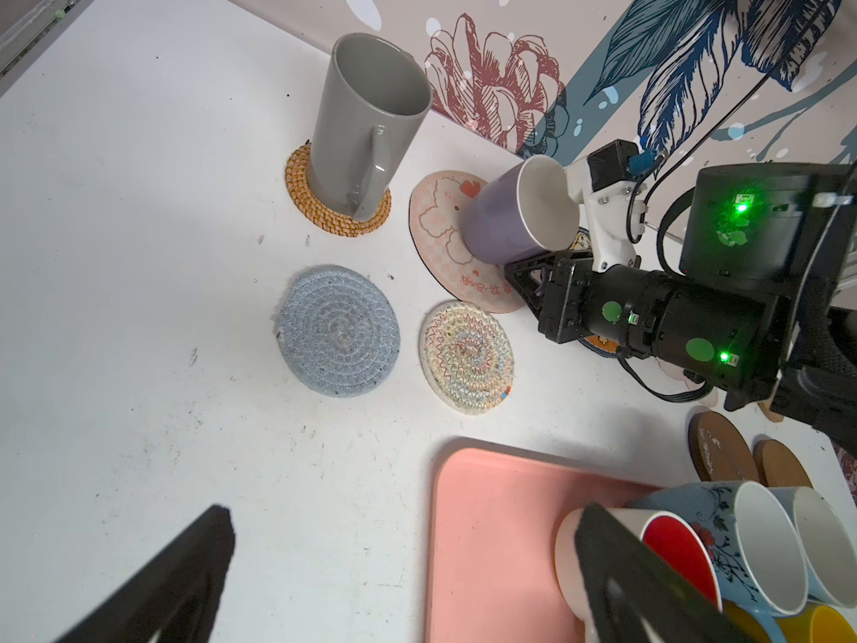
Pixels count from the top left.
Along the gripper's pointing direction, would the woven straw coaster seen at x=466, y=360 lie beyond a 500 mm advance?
No
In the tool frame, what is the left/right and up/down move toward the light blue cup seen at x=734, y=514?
245 mm to the right and 155 mm down
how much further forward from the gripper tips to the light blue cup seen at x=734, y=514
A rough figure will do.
112 mm
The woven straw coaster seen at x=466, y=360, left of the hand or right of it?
Right
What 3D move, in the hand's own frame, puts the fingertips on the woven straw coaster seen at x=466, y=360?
62 mm to the right, 106 mm down and 228 mm forward
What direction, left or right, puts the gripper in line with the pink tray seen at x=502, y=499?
Right
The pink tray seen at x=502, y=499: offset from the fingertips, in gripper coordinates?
86 mm to the right, 184 mm down and 147 mm forward
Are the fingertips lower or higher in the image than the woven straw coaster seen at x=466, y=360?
Lower
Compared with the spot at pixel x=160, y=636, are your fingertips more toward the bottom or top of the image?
Top
